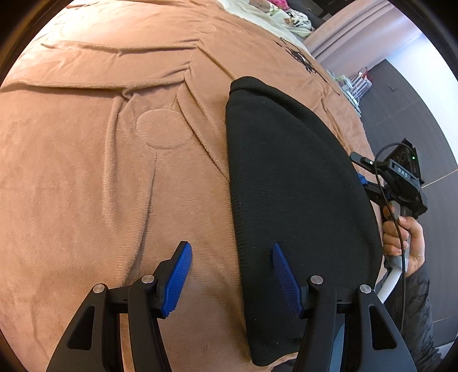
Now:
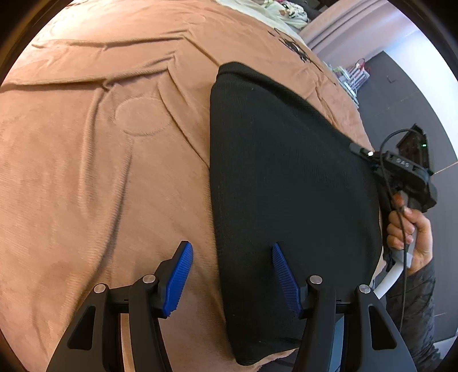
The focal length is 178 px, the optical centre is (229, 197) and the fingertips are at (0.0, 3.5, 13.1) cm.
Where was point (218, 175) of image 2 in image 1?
[236, 188]
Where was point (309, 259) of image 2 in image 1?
[314, 261]
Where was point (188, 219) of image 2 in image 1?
[211, 231]
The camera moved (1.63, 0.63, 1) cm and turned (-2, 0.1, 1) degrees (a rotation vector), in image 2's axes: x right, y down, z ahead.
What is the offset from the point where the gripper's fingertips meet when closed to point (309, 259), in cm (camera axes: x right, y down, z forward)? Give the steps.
Match in image 1: (314, 261)
Lens distortion: too large to triangulate
Depth by eye ≈ 14.8 cm
Right of the camera ≈ 7.5 cm
Down from the camera ≈ 5.9 cm
Offset = (right, down, depth) − fingertips = (7.5, 5.9, 14.8) − (0.0, 3.5, 13.1) = (7.5, 2.4, 1.7) cm
Between the fingers? no
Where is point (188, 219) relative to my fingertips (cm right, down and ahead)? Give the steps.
Match in image 1: (211, 231)
Lens distortion: small
With the camera's turn undone = (211, 231) rotated by (2, -0.1, -1) degrees = (211, 225)
Disparity in x = 211 − 188 = 23 px
Pixels from centre = 211 − 229 = -18 px
Depth = (focal length × move right − pixels from centre × move ahead) / disparity = (178 × 1.63 − (-18) × 1) / 23 = (290.14 − (-18)) / 23 = 308.14 / 23 = 13.4 cm
Right of the camera = (x − centre x) × depth / focal length = (188 − 229) × 13.4 / 178 = -3.1 cm
Down from the camera = (y − centre y) × depth / focal length = (219 − 197) × 13.4 / 178 = 1.7 cm
Offset = (right, down, depth) − fingertips = (-3.1, 1.7, 13.4) − (0.0, 3.5, 13.1) = (-3.1, -1.8, 0.3) cm
Between the fingers? maybe
